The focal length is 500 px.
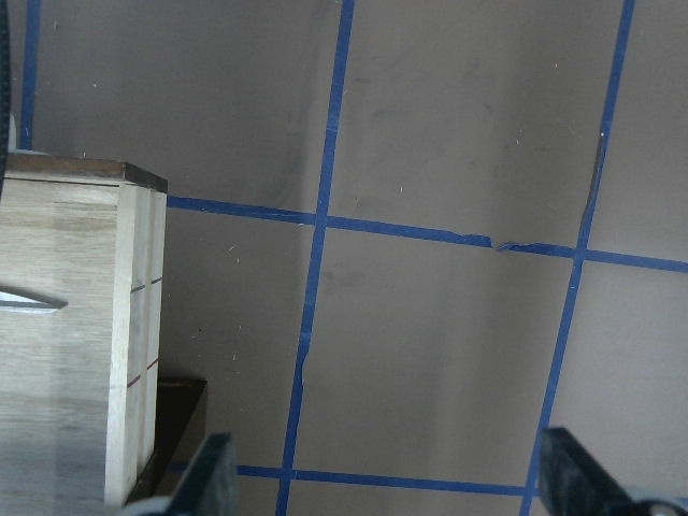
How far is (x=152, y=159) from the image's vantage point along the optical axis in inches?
16.30

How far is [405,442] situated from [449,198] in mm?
231

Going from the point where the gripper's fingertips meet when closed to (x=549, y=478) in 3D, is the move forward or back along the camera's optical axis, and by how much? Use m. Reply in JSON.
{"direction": "back", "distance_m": 0.024}

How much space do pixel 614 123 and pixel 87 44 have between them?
447mm

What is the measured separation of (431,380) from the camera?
0.46 metres

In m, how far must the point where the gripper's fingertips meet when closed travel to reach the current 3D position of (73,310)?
0.24

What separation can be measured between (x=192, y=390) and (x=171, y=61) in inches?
10.82

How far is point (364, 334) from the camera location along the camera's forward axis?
0.45 metres

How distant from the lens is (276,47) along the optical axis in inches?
16.09

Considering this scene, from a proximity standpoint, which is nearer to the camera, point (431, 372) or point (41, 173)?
point (41, 173)

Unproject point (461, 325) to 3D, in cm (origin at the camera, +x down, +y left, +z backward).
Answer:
(6.1, -10.6, -45.8)

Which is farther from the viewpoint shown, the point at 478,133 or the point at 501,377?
the point at 501,377

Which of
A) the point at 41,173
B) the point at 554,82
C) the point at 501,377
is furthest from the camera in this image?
the point at 501,377

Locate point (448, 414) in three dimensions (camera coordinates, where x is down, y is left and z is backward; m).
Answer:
(0.147, -0.096, -0.470)

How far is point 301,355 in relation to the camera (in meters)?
0.45

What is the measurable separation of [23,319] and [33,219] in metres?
0.06

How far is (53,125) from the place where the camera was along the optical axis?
0.40 meters

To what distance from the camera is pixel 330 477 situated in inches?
18.46

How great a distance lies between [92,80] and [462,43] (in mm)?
304

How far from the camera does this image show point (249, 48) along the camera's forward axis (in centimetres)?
40.7

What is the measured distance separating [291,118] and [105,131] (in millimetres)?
152

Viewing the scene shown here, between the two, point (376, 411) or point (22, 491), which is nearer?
point (22, 491)

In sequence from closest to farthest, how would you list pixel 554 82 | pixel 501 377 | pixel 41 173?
pixel 41 173
pixel 554 82
pixel 501 377

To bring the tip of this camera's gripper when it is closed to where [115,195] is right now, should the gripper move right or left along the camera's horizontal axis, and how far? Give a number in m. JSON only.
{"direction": "left", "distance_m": 0.138}

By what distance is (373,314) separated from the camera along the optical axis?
45.0 cm

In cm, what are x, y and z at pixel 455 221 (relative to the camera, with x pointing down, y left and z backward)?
(-3.2, -9.6, -44.3)

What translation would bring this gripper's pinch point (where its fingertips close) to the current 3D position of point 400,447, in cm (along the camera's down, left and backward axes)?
(12.1, -3.9, -31.0)
